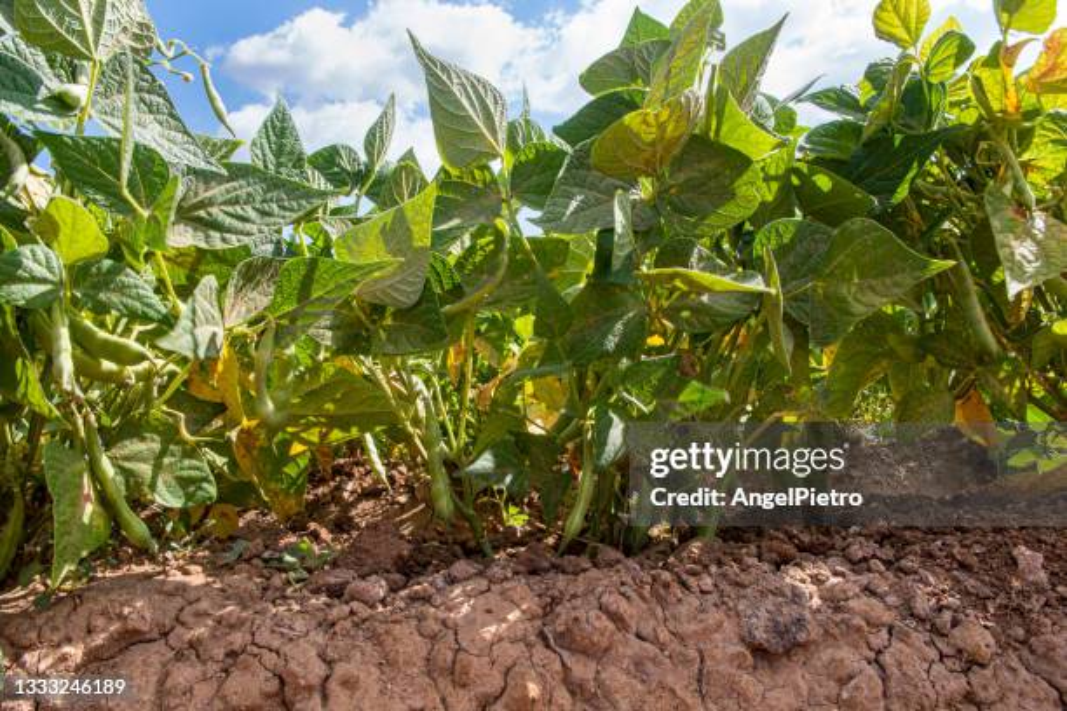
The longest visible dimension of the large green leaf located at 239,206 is 0.11 metres.
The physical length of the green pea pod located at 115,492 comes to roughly 0.11 metres.
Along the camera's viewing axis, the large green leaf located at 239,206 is 1.03 metres out.
